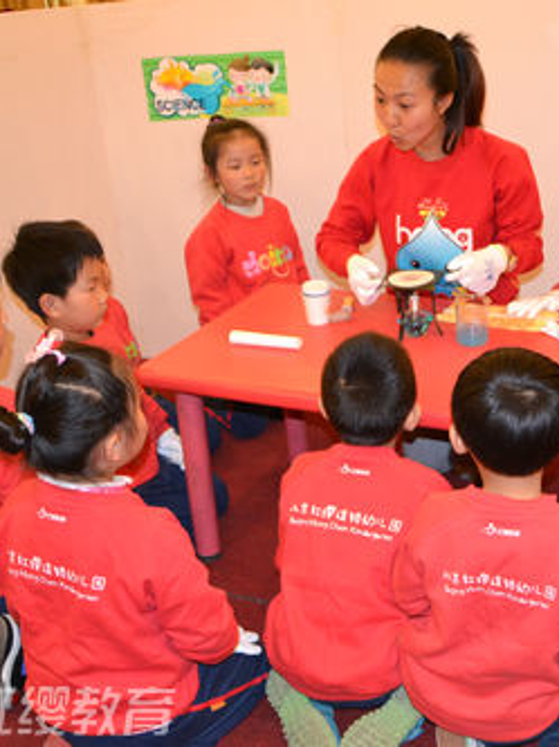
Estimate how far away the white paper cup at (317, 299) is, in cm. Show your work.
Edge pixels: (316, 279), (316, 326)
Actual size ≈ 13.3 cm
Size in pixels = 326 - 279 = 47 px
Focal length ≈ 850 px
Depth = focal length * actual size / size in pixels = 850 * 13.3 / 47 = 240.5 cm
